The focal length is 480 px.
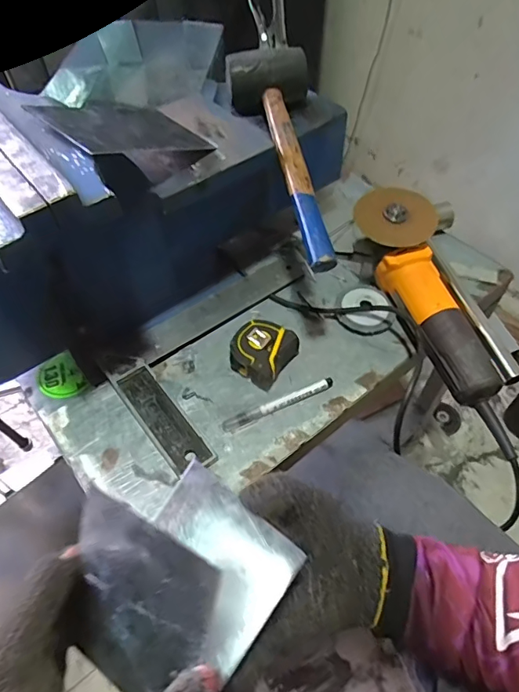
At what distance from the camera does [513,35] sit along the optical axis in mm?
1046

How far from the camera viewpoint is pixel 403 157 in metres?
1.390

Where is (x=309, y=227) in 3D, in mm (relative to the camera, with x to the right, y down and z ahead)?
(52, -124, 505)

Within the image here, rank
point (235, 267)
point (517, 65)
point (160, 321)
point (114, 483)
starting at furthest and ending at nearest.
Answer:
point (517, 65) > point (235, 267) > point (160, 321) > point (114, 483)

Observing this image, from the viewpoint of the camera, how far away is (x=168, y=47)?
85.2cm

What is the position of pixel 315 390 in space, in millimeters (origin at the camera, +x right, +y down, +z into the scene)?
(64, 51, 554)

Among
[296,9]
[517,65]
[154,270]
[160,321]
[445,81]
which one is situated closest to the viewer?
[154,270]

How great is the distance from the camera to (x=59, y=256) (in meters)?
0.478

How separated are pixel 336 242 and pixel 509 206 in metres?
0.850

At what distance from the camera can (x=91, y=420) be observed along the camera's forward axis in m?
0.535

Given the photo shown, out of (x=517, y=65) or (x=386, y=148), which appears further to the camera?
(x=386, y=148)

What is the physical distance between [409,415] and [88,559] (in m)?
0.815

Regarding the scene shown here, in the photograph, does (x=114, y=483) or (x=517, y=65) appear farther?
(x=517, y=65)

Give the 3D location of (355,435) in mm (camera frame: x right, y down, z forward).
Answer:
(189, 177, 951)

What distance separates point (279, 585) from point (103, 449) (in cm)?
27.7

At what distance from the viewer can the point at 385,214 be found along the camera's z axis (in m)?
0.607

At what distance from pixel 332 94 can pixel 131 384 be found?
130.8 cm

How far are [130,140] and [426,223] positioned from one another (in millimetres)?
362

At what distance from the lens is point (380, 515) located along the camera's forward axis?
1.375ft

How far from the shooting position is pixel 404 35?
1169 mm

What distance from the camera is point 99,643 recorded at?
0.930ft

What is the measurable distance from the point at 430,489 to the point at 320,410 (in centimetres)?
15.2
